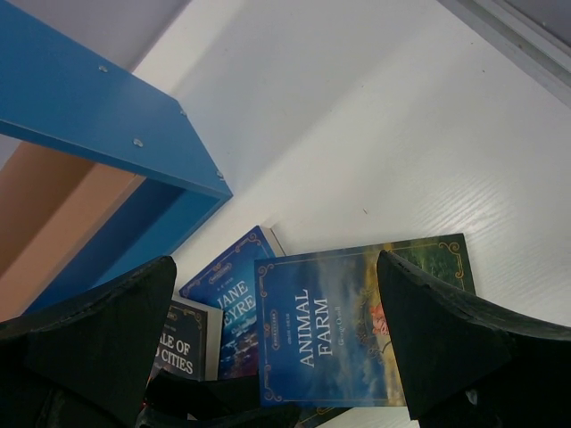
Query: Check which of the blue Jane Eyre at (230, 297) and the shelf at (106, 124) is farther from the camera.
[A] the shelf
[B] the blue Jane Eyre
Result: B
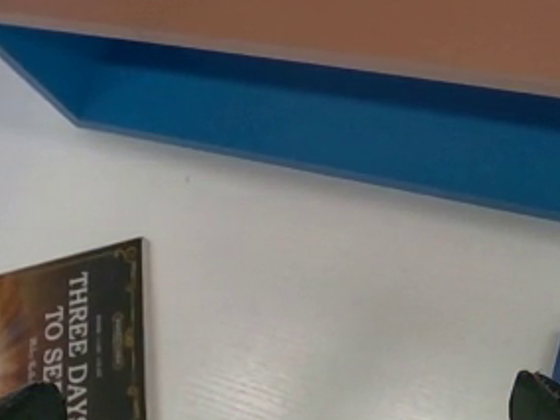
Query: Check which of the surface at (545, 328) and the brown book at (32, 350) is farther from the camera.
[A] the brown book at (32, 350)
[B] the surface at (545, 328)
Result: A
